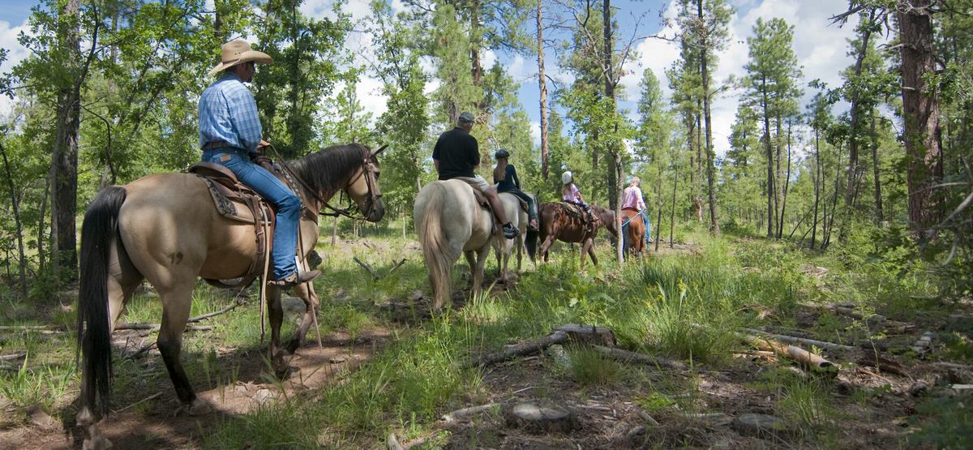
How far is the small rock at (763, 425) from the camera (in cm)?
288.9
